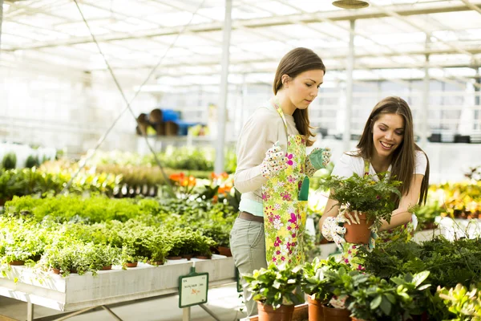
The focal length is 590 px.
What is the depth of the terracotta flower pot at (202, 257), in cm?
368.2
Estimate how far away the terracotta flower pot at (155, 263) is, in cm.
328.9
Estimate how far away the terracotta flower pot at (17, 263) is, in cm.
312.8
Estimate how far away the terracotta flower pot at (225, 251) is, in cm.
387.9
